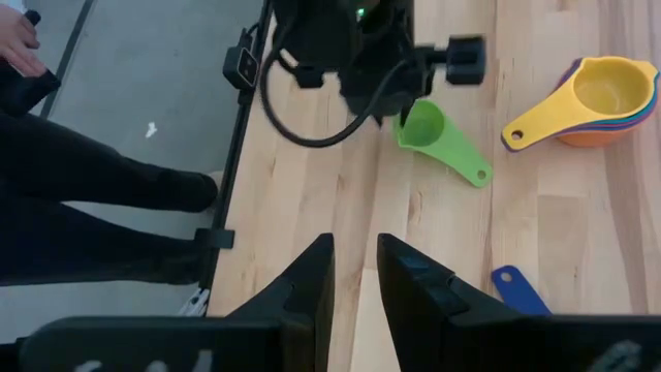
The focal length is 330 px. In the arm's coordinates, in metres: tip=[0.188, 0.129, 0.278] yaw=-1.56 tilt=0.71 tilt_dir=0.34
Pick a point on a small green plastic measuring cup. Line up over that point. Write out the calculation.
Small green plastic measuring cup: at (430, 135)
Where the gripper would land: (406, 280)
Offset right in the image ≈ 0.039 m
Offset up in the image ≈ 0.166 m
Image right, in the arm's axes = (cos(yaw), sin(yaw)) = (cos(-1.56), sin(-1.56)) = (0.011, -1.000)
Image up, in the arm's axes = (-sin(yaw), cos(yaw)) = (1.000, 0.011)
Move = offset right × image right + offset up × image up = 0.039 × (0.011, -1.000) + 0.166 × (1.000, 0.011) = (0.166, -0.037) m
Goal = tip + move = (0.188, 0.129) + (0.166, -0.037) = (0.354, 0.092) m
Length of the move = √(0.166² + (-0.037)²) = 0.170 m
Lined up before moving (within 0.02 m)? 0.170 ≥ 0.02, so no
